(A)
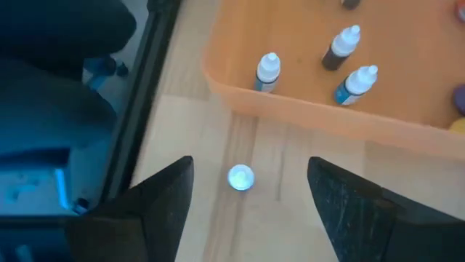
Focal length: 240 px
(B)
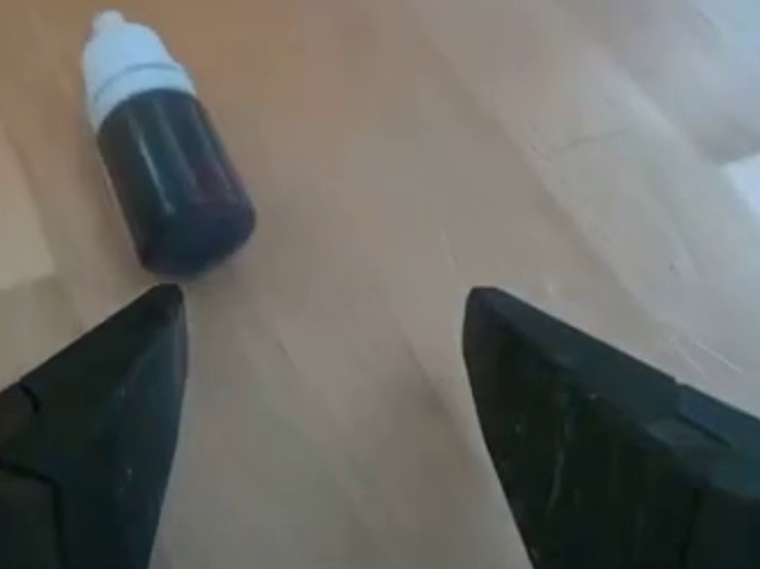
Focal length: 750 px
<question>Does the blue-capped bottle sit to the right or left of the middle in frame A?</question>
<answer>right</answer>
